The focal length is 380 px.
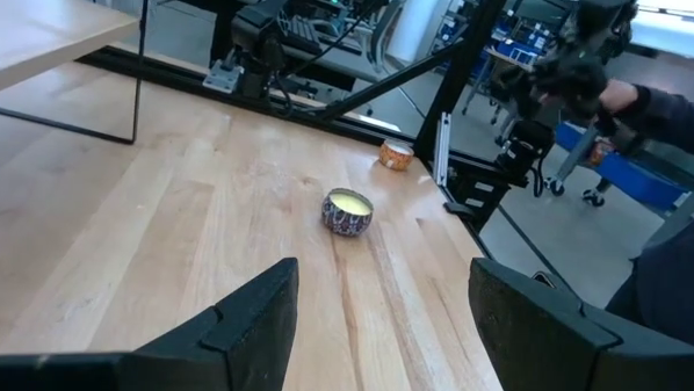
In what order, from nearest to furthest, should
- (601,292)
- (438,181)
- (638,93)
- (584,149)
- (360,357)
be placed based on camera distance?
(360,357) < (638,93) < (438,181) < (601,292) < (584,149)

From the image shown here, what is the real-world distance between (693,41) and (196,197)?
196.70 inches

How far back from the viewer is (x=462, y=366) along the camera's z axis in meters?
0.34

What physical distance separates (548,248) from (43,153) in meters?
2.87

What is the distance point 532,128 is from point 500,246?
1.89 metres

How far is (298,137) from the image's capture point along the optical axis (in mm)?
660

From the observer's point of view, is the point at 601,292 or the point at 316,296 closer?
the point at 316,296

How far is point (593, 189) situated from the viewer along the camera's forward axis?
3.65m

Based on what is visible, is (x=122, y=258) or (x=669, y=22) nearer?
(x=122, y=258)

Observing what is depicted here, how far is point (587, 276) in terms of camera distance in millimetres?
2472

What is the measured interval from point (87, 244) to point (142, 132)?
0.740ft

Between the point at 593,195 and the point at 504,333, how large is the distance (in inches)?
167.23

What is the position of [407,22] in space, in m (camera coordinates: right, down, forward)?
(0.685, -1.946, 4.257)

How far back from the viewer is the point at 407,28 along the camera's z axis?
4.28 m

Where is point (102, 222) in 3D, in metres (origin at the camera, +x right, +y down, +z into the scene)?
(-0.224, 0.024, 0.340)

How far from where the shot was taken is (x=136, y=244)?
0.33m

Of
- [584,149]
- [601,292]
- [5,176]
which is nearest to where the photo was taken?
[5,176]

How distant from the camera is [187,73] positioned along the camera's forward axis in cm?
68.7

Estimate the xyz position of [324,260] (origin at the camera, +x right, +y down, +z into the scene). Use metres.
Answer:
(-0.024, 0.070, 0.401)

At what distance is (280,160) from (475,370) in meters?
0.38

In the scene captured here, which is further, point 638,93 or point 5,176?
point 638,93

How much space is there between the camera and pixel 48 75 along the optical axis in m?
0.54

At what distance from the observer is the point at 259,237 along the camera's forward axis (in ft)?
1.31
